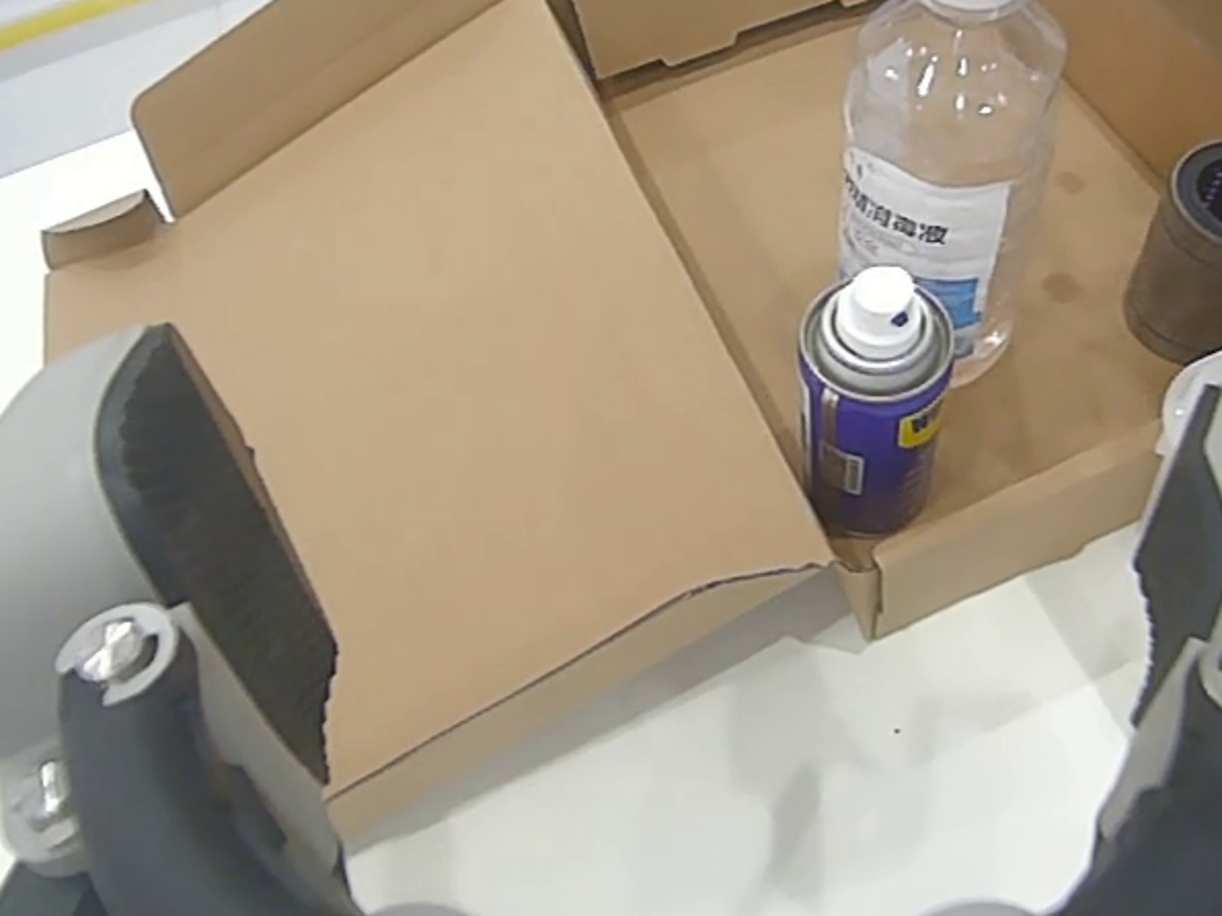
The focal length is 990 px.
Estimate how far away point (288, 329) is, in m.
0.394
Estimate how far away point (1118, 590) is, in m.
0.325
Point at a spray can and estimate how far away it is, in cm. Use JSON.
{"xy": [875, 346], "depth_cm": 26.5}
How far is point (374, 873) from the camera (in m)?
0.301
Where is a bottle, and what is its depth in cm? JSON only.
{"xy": [958, 68], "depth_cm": 26.3}
